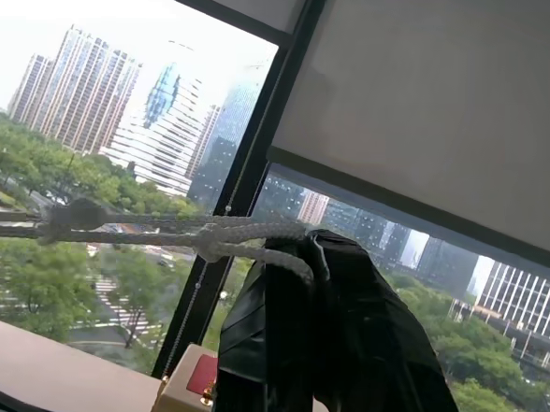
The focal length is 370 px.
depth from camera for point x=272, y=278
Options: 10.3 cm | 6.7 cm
6.7 cm
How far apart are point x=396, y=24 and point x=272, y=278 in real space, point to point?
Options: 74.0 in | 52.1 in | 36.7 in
36.7 in
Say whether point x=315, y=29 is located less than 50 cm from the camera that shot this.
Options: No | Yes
No
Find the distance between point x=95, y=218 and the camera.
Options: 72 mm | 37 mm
72 mm
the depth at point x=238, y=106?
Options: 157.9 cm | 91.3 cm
91.3 cm
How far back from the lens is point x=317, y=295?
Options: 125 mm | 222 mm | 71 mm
71 mm
